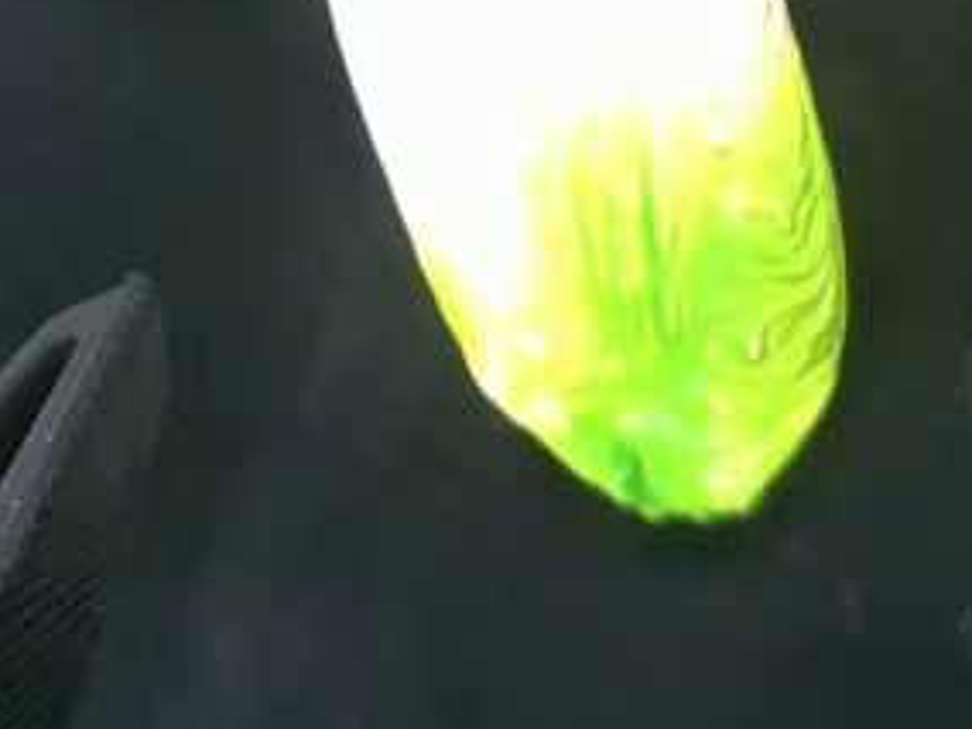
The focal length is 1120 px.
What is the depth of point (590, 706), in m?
0.28
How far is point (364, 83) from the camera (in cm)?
21.5
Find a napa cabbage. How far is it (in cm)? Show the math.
Pixel: (593, 135)
Edge pixels: (391, 186), (803, 68)
Size in the image = √((803 − 391)² + (186 − 68)²) = 429 px
Actual size ≈ 8.0 cm
Depth = focal length × actual size ÷ size in the image = 1120 × 8.0 ÷ 429 = 20.9 cm
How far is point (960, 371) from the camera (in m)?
0.27
